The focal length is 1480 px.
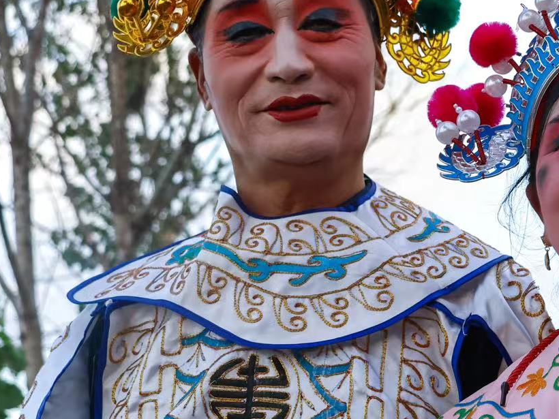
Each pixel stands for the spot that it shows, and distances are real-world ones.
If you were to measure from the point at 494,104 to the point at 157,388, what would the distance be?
879 millimetres

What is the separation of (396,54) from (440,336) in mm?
744

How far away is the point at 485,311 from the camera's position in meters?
3.06

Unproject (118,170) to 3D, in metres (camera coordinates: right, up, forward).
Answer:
(-0.95, 0.23, 8.89)

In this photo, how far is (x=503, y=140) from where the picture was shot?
2.88m

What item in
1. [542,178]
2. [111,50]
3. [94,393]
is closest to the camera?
[542,178]

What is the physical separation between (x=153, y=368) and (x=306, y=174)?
0.52 m

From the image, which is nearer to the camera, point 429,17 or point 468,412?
point 468,412

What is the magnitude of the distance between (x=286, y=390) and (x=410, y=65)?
909mm

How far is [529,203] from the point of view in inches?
115

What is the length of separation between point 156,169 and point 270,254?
613 centimetres

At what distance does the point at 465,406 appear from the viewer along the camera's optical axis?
2.73 metres

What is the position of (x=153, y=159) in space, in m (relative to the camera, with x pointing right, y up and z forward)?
(-0.77, 0.31, 9.12)

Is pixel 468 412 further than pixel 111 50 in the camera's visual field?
No

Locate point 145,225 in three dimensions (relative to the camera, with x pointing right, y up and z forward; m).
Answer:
(-0.79, -0.10, 8.81)

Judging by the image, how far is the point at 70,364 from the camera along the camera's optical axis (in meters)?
3.11

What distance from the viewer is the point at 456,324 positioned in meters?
3.02

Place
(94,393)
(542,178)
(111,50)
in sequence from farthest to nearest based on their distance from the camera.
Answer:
(111,50), (94,393), (542,178)

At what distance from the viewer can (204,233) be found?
3.26 m

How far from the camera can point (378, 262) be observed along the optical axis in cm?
307

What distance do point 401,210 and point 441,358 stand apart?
42 cm

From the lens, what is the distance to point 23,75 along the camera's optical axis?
8.79 m

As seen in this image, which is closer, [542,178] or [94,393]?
[542,178]
